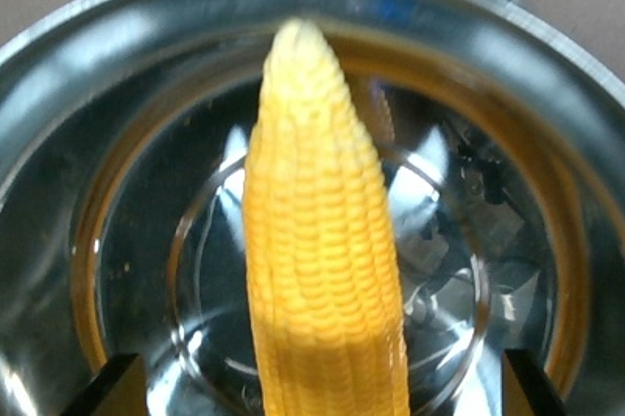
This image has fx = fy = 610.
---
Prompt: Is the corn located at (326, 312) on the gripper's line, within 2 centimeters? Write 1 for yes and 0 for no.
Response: 1

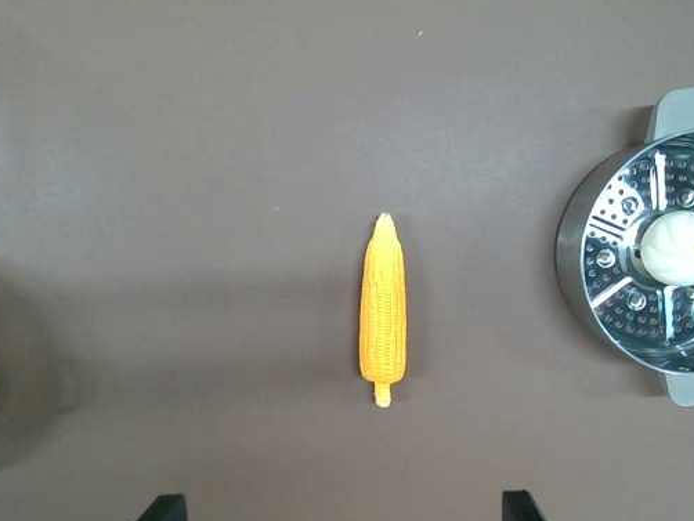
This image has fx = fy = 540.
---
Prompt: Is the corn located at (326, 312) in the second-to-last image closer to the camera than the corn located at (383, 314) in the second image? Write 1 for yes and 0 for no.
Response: 1

